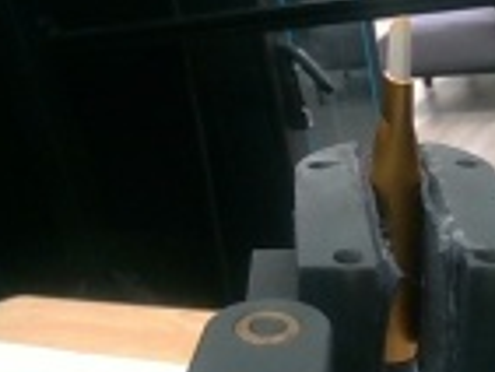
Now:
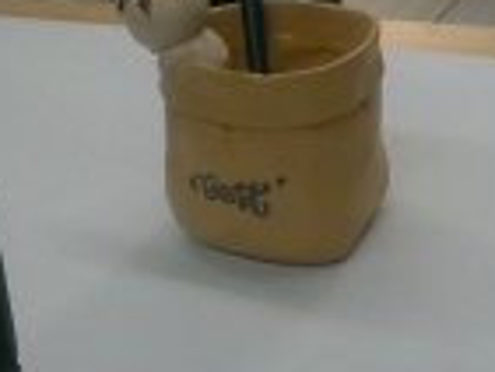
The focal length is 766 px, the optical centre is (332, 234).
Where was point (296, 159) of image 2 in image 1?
out of view
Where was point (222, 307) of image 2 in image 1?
out of view
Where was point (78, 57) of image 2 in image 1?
out of view
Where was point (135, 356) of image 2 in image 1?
out of view
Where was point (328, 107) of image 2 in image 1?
out of view
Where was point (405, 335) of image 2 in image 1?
out of view
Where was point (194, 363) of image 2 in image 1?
out of view
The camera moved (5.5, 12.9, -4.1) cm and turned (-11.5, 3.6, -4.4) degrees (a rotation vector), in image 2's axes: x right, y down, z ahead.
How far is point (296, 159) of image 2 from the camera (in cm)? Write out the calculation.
Match in image 1: out of view, so can't triangulate
Estimated depth ≈ 25.5 cm
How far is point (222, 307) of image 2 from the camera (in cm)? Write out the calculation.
Match in image 1: out of view, so can't triangulate
Estimated depth ≈ 26.7 cm
